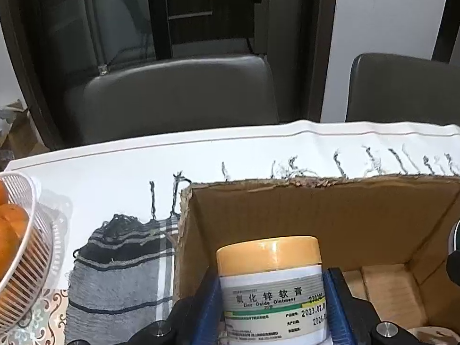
To hide the part of the cardboard box at 382,229, which half of the photo should you cover, the left or right? Answer: right
Suppose the cardboard box at 382,229 gets nudged to the right in the picture; would it end up more centred? Answer: no
